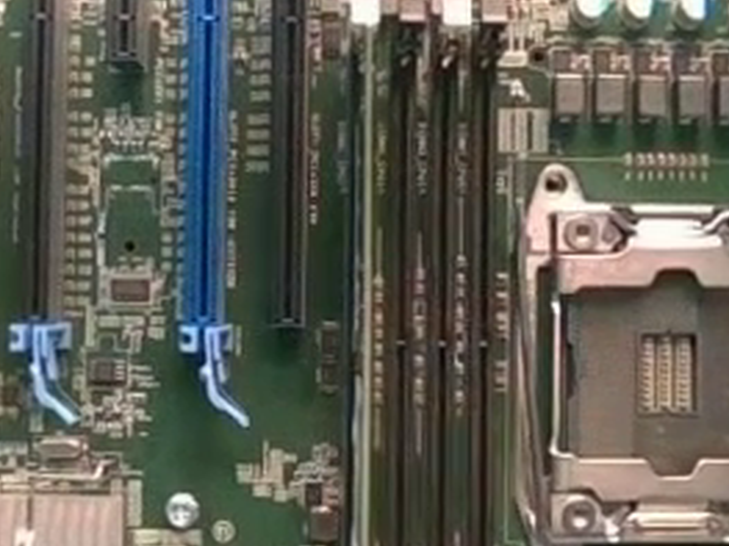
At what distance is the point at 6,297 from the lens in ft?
0.895

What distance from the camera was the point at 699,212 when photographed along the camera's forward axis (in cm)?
27.7

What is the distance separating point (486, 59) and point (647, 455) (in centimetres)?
10.7

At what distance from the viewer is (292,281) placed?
0.886 feet

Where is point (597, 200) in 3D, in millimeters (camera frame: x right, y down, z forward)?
(59, -18, 280)

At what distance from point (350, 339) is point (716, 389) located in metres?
0.093

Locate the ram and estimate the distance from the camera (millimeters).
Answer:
(383,333), 274 millimeters

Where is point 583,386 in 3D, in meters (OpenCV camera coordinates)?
(0.055, 0.028, 0.275)

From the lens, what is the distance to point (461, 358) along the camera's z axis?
275 mm

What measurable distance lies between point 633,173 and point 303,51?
89mm

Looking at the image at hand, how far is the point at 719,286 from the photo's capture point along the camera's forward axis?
27.3 centimetres

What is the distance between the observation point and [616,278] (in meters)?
0.271

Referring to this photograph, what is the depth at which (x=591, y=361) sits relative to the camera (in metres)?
0.276

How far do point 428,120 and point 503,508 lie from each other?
99 millimetres

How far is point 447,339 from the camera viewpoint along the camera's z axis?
0.275 meters
